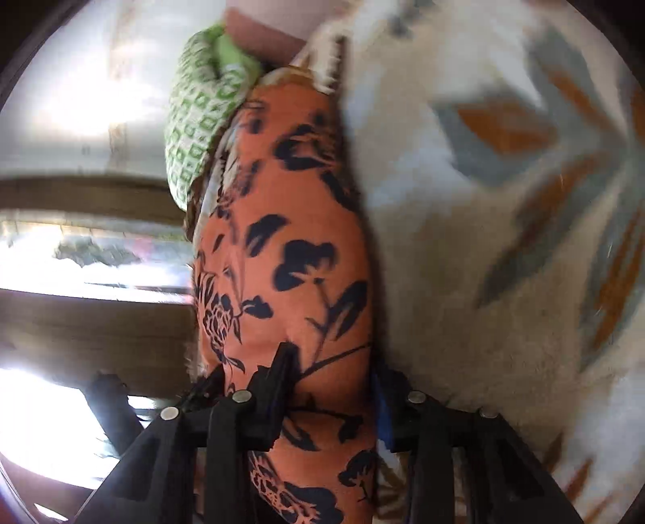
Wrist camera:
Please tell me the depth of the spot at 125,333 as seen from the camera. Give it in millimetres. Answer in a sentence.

The distance from the camera to the spot at 125,333 is 820 mm.

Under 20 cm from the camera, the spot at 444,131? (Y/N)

Y

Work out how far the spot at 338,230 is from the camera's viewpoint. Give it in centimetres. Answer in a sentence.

Seen from the camera, the spot at 338,230 lies at a depth of 11.4 cm.

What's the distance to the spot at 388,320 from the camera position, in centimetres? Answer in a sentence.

From the lens, the spot at 388,320 is about 11.9 cm away.

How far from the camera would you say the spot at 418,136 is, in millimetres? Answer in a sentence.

The camera sees the spot at 418,136 at a depth of 112 mm.

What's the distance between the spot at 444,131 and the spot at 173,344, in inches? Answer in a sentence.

Between the spot at 444,131 and the spot at 173,344, the distance is 47.5 in.

